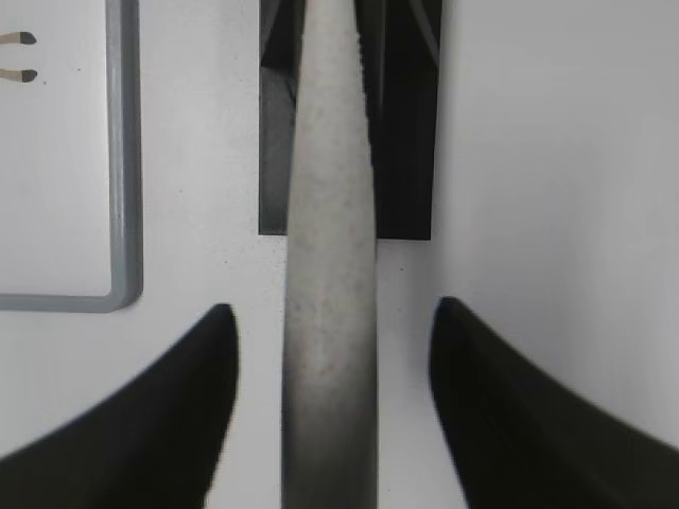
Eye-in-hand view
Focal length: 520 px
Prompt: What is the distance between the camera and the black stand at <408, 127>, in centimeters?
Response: Maybe 22.4 centimeters.

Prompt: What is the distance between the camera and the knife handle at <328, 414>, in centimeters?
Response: Maybe 9.3 centimeters.

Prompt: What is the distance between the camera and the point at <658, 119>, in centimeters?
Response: Maybe 22.6 centimeters.

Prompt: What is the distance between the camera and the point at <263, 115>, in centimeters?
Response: Maybe 22.8 centimeters.

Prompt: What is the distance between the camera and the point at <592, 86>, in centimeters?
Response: Maybe 22.5 centimeters.

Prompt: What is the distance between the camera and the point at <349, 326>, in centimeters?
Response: Maybe 9.6 centimeters.

